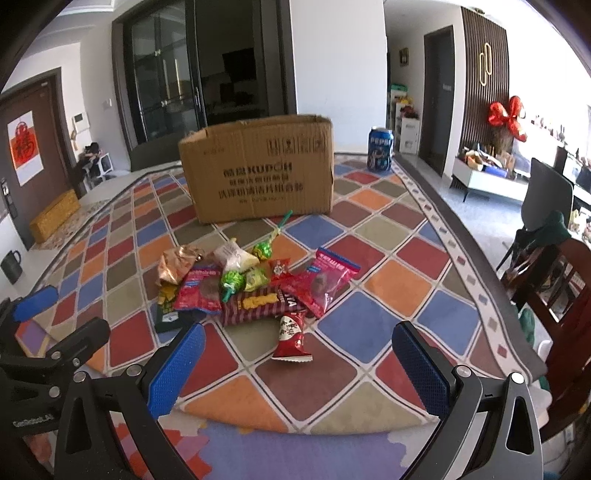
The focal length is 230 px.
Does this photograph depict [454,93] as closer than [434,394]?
No

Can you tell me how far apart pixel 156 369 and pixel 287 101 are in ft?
5.156

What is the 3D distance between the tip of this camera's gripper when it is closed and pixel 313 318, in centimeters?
10.2

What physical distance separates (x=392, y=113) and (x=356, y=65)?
2650 mm

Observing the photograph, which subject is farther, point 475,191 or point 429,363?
point 475,191

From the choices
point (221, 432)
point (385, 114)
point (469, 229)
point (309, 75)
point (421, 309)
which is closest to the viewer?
point (221, 432)

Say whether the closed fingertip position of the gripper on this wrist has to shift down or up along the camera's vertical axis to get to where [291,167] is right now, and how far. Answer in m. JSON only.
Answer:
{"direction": "up", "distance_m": 0.162}

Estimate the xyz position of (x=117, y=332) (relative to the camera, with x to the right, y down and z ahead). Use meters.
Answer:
(-0.230, 0.099, 0.209)

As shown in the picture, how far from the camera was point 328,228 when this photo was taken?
34.4 cm

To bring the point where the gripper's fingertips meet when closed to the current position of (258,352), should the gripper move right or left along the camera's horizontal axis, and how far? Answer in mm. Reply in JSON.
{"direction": "left", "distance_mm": 39}

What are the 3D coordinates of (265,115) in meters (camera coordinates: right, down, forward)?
(-0.265, -1.100, 1.544)

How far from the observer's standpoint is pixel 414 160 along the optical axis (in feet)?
9.527

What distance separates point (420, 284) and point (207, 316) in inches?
9.89

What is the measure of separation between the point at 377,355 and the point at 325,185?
0.250 metres

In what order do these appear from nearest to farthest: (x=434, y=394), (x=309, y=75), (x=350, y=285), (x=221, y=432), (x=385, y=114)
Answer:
(x=434, y=394), (x=221, y=432), (x=350, y=285), (x=309, y=75), (x=385, y=114)

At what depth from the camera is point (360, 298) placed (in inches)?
9.47

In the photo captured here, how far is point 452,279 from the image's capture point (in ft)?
0.808

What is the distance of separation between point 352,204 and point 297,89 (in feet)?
4.085

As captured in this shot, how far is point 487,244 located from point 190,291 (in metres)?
2.013

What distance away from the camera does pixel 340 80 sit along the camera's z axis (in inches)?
43.98

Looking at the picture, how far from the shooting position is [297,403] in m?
0.153

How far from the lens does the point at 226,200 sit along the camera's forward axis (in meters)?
0.343

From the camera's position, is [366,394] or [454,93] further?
[454,93]

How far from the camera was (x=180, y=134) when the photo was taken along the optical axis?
856 mm

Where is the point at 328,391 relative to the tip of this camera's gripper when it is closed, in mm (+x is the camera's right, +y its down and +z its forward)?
(24, 76, 32)

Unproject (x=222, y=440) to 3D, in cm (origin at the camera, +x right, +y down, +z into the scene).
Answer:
(-6.2, 15.1, 13.1)

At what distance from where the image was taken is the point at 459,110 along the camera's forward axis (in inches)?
64.22
